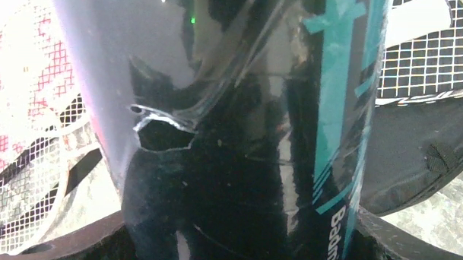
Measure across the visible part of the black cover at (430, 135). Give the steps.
True span ≈ 6.6 cm
Opposite edges: (425, 103), (440, 188)
Apparent span = √((440 - 425)² + (188 - 103)²) = 86 px
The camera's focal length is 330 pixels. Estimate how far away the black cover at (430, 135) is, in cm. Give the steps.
Depth = focal length · true span / apparent span = 330 · 6.6 / 86 = 25.3 cm
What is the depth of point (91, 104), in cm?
6.4
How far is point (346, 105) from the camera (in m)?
0.062
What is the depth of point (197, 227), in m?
0.066
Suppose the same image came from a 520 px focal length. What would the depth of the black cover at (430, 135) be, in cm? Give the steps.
Depth = focal length · true span / apparent span = 520 · 6.6 / 86 = 39.9 cm
